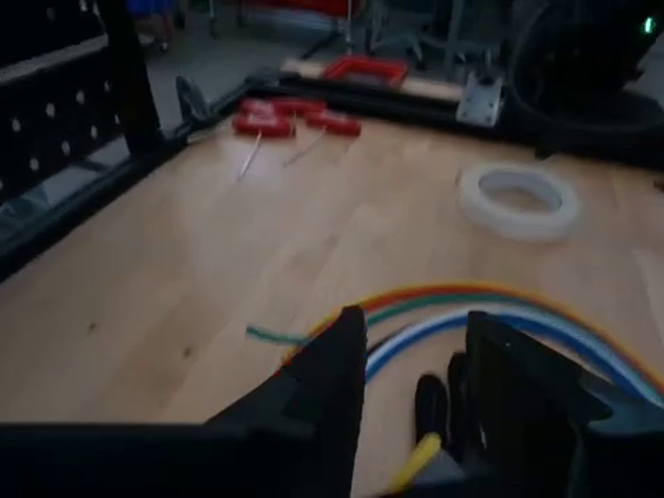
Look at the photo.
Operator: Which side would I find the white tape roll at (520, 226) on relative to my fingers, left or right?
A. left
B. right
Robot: B
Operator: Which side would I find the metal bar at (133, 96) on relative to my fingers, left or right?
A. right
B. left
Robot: B
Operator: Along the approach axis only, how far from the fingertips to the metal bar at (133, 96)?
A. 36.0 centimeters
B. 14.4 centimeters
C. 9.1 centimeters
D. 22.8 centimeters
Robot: A
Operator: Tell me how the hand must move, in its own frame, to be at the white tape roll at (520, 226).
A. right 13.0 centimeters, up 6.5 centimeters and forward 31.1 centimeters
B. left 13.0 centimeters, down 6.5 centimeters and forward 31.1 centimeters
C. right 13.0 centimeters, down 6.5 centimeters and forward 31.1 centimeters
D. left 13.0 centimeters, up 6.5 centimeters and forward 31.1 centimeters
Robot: C
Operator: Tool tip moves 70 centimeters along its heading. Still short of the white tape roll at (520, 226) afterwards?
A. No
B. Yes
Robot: A
